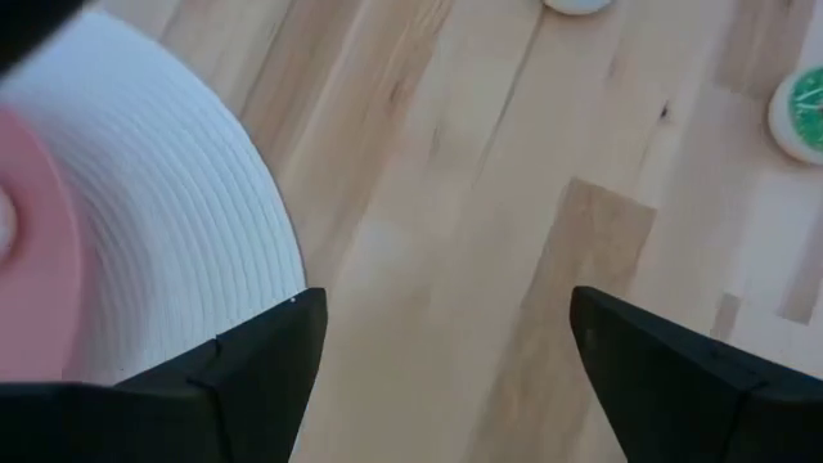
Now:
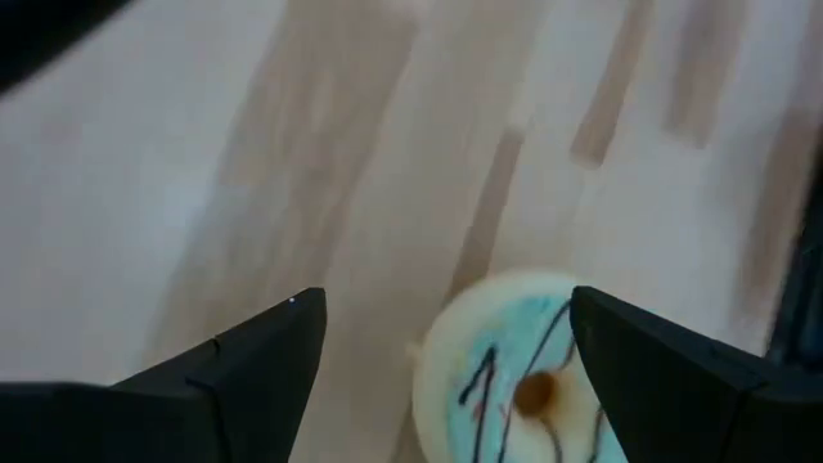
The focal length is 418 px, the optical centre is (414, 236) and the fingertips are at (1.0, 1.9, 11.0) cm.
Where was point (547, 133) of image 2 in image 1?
[759, 297]
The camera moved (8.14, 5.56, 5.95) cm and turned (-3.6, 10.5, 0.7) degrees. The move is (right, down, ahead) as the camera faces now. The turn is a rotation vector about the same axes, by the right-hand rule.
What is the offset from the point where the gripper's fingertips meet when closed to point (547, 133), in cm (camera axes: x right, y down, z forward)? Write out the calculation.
In image 1: (759, 297)
Lens distortion: small
Corrected for the turn = (759, 297) rotated by (3.6, -10.5, -0.7) degrees = (645, 261)
Shift in y = 261 - 133 = 128 px
Pixels from centre = 261 - 236 = 25 px
Depth = (focal length * move down - pixels from centre * move ahead) / shift = (418 * 5.56 - 25 * 5.95) / 128 = (2324.08 - 148.75) / 128 = 2175.33 / 128 = 17.0 cm
Right of the camera = (x - centre x) * depth / focal length = (547 - 414) * 17.0 / 418 = 5.4 cm
Down from the camera = (y - centre y) * depth / focal length = (133 - 236) * 17.0 / 418 = -4.2 cm
From the fingertips = (right, down, depth) - fingertips = (5.4, -4.2, 17.0) - (1.0, 1.9, 11.0) = (4.4, -6.1, 6.0) cm
If I closed now, would that point be between the fingertips? no
